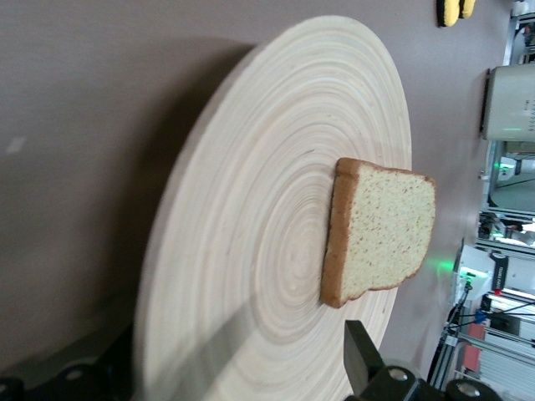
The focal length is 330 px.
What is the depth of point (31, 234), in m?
0.10
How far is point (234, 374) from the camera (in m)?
0.17
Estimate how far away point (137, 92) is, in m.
0.13
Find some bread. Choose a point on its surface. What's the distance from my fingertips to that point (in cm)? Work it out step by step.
Where the fingertips would meet: pixel (249, 326), depth ≈ 16.4 cm
Bread: pixel (383, 206), depth ≈ 26.4 cm
Forward = object depth − fingertip depth = 26.4 − 16.4 = 10.0 cm
Right of the fingertips ≈ 10.3 cm
Down from the fingertips ≈ -6.0 cm
Distance = √(forward² + right² + down²) = √(10.0² + 10.3² + (-6.0)²) = 15.6 cm
